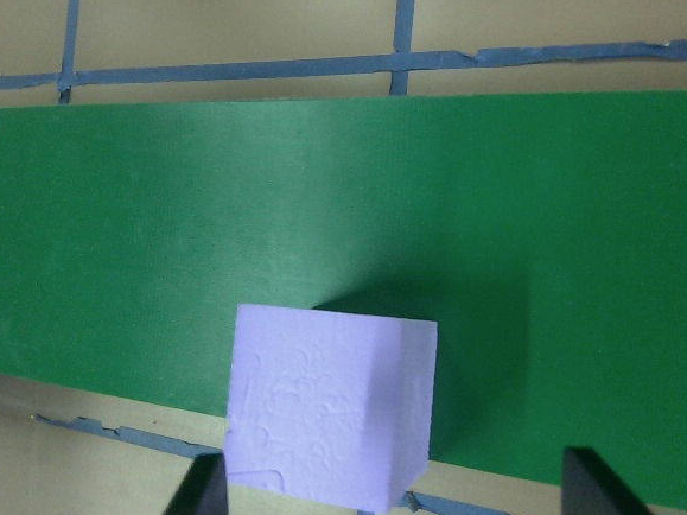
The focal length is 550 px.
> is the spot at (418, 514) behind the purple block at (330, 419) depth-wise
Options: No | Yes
Yes
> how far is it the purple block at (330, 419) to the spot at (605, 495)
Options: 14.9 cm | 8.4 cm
8.4 cm
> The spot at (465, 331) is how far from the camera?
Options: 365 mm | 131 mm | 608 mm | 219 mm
219 mm
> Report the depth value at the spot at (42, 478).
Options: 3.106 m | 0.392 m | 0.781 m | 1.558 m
0.392 m
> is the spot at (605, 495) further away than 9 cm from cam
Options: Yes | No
Yes
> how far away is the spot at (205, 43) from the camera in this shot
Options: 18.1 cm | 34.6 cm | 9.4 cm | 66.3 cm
34.6 cm
